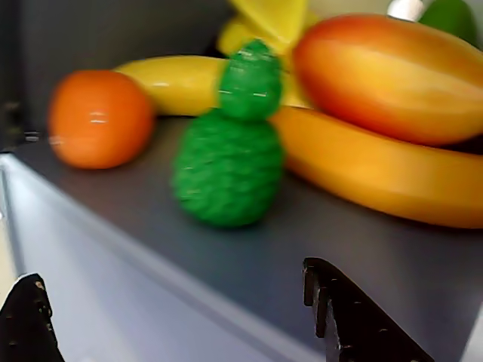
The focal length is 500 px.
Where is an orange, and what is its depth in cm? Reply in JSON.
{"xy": [101, 122], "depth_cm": 22.3}
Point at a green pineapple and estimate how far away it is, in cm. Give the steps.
Location: (229, 164)
Edge pixels: (209, 223), (269, 50)
Apparent span = sqrt((269 - 209)^2 + (223 - 50)^2) = 183 px
True span ≈ 6.7 cm
Depth = focal length * true span / apparent span = 500 * 6.7 / 183 = 18.3 cm
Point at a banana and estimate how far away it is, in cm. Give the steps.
Location: (428, 185)
Edge pixels: (367, 206), (386, 137)
Apparent span = sqrt((386 - 367)^2 + (206 - 137)^2) = 72 px
True span ≈ 2.9 cm
Depth = focal length * true span / apparent span = 500 * 2.9 / 72 = 20.1 cm
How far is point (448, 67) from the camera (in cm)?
18.9
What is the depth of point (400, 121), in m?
0.201
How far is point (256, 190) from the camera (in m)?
0.180
